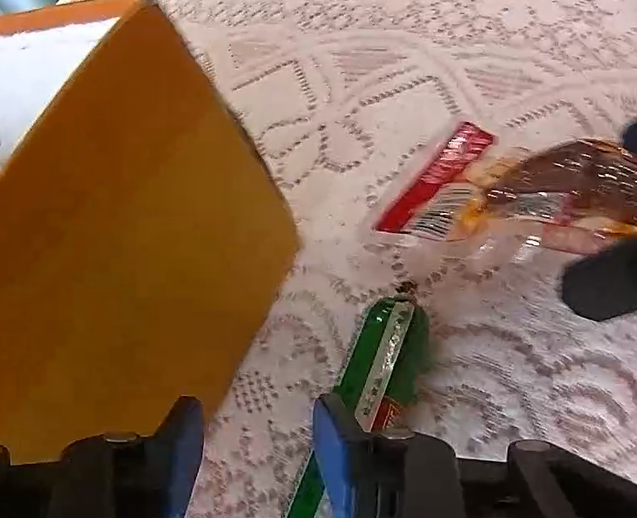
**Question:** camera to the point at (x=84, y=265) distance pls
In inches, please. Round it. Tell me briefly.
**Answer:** The depth at the point at (x=84, y=265) is 6 inches.

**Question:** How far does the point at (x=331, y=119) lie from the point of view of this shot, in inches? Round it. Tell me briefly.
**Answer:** The point at (x=331, y=119) sits 10 inches from the camera.

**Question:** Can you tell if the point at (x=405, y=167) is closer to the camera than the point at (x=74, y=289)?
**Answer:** nope

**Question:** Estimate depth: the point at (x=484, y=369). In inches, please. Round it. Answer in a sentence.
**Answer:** The camera sees the point at (x=484, y=369) at a depth of 7 inches.

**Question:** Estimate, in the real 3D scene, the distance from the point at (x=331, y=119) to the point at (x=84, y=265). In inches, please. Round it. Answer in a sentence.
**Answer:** The actual distance between the point at (x=331, y=119) and the point at (x=84, y=265) is close to 6 inches.

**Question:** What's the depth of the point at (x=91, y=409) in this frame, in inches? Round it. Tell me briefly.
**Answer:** The depth at the point at (x=91, y=409) is 6 inches.

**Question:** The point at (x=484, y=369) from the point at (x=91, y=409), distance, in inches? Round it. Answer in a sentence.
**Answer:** As the crow flies, the point at (x=484, y=369) to the point at (x=91, y=409) is 5 inches.

